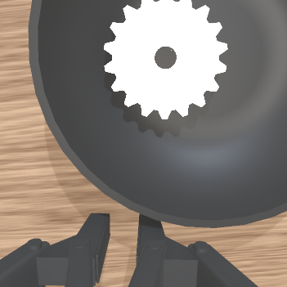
how far left right up down to get on the bowl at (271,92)
Use millimetres.
Answer: 60 millimeters right / 54 millimeters up
How far into the scene is the bowl, counting from the camera (millimetres)?
Answer: approx. 124 millimeters
